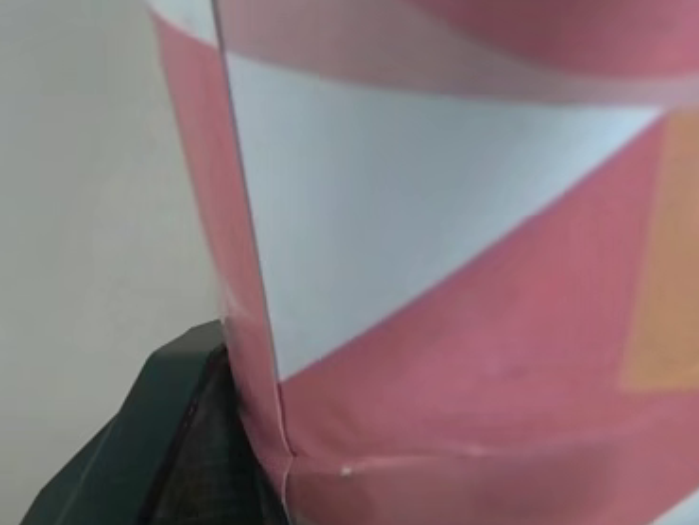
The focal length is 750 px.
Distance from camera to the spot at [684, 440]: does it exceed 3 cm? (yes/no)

Yes.

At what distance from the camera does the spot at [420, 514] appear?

Approximately 5.7 cm.

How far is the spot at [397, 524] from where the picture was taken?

Approximately 5.8 cm.

